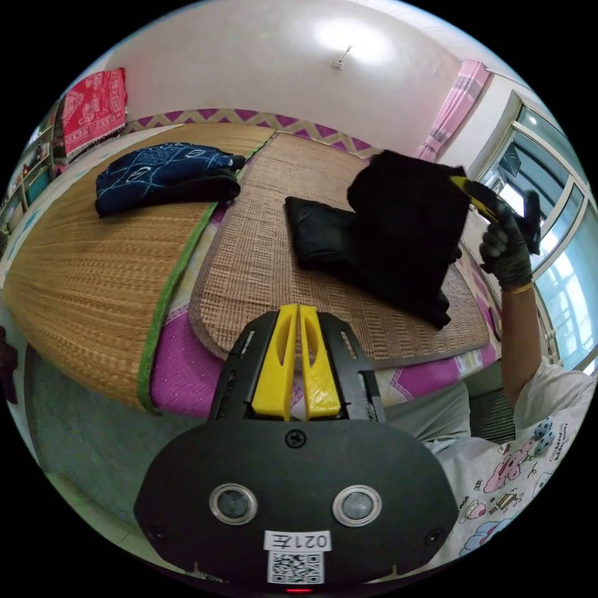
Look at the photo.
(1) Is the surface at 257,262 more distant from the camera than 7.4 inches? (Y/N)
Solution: Y
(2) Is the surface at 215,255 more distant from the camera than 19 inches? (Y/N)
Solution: N
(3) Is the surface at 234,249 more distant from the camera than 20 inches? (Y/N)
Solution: N
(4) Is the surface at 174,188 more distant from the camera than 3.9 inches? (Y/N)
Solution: Y
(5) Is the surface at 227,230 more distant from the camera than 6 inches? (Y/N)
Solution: Y
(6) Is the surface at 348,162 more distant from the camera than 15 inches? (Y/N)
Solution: Y
